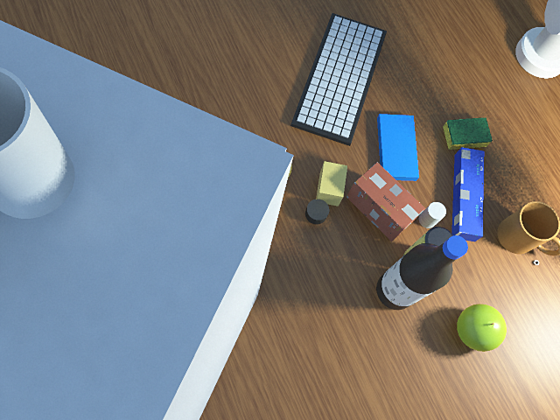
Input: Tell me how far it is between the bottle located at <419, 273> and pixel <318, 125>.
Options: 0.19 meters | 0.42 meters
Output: 0.42 meters
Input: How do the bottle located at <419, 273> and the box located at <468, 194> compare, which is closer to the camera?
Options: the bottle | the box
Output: the bottle
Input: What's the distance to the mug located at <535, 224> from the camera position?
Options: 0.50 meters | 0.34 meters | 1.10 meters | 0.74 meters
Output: 1.10 meters
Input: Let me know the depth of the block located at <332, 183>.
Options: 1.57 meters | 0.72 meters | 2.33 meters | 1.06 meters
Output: 1.06 meters
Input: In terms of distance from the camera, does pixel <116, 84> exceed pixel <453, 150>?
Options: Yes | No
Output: No
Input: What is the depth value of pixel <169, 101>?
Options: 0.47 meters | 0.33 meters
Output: 0.47 meters
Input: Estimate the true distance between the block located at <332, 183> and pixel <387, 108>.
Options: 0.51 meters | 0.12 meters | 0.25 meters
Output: 0.25 meters
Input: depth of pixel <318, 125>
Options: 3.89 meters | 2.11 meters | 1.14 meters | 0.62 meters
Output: 1.14 meters
